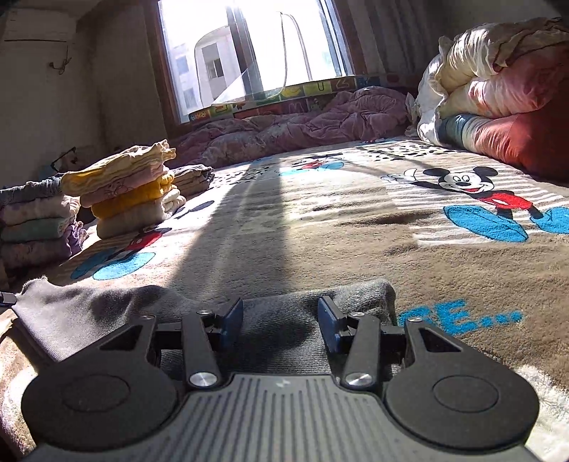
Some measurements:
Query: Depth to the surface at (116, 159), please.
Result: Along the camera's viewing axis, the surface at (116, 159) is 0.491 metres out.
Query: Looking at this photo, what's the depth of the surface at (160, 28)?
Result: In camera coordinates, the surface at (160, 28) has a depth of 1.485 metres.
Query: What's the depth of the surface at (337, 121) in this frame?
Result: Looking through the camera, the surface at (337, 121) is about 1.402 metres away.
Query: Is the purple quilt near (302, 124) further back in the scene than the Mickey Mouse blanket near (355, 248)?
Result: yep
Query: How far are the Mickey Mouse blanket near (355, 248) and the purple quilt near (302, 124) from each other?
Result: The straight-line distance between the Mickey Mouse blanket near (355, 248) and the purple quilt near (302, 124) is 1.370 metres.
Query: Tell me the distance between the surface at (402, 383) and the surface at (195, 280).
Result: The estimated distance from the surface at (195, 280) to the surface at (402, 383) is 0.250 metres.
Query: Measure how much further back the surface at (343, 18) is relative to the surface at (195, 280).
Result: Subtracting the depth of the surface at (195, 280) from that of the surface at (343, 18) gives 1.038 metres.
